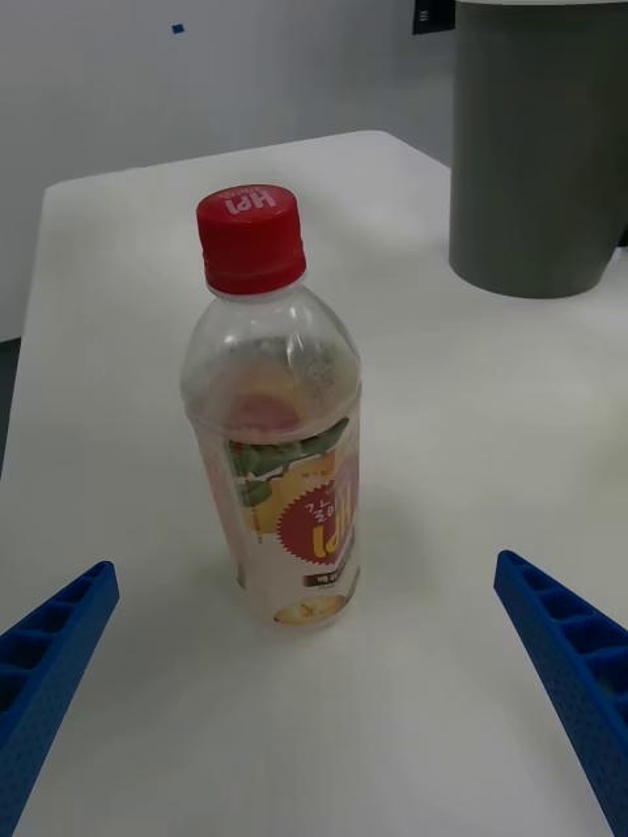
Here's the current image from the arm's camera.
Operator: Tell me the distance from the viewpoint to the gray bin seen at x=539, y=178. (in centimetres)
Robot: around 41.7 cm
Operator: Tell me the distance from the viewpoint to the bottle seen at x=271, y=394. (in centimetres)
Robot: around 16.6 cm
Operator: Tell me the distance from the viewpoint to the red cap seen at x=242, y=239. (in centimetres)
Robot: around 14.3 cm
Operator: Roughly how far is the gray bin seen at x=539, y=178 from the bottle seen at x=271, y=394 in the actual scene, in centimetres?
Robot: around 37.4 cm
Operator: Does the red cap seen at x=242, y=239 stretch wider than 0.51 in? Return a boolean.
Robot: true
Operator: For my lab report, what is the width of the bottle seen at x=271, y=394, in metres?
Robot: around 0.062 m
